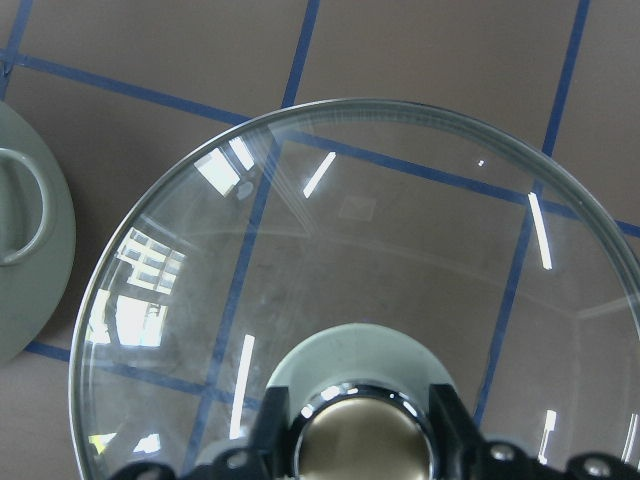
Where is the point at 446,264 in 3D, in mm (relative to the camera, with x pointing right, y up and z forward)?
(105, -24, 403)

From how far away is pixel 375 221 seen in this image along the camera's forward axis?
0.374 meters

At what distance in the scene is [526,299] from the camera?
39.8 centimetres

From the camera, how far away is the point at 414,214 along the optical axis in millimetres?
395

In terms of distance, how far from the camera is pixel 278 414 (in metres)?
0.132

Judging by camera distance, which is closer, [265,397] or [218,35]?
[265,397]

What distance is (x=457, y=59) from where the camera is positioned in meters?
0.412

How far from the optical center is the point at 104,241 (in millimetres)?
399

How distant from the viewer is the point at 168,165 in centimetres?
40.2

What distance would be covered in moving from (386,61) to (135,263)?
0.293 meters

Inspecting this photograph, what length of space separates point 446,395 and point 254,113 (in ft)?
1.066

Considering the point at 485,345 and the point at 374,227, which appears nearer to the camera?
the point at 374,227

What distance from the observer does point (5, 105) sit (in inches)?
14.10

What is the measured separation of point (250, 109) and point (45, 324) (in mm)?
258

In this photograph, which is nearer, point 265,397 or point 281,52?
point 265,397

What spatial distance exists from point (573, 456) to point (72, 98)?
20.04 inches

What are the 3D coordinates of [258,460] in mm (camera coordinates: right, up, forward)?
(-16, -54, 111)

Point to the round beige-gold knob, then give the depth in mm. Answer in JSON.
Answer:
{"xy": [357, 441], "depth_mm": 133}
